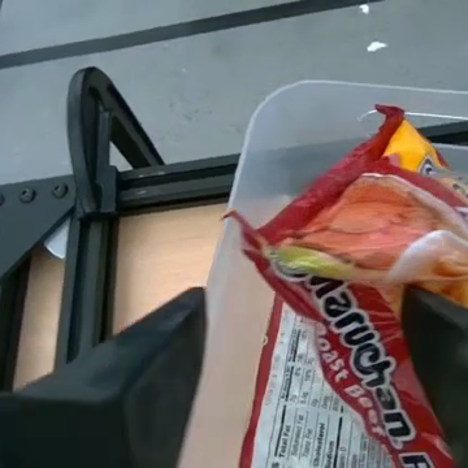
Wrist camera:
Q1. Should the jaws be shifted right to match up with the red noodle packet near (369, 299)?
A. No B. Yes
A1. B

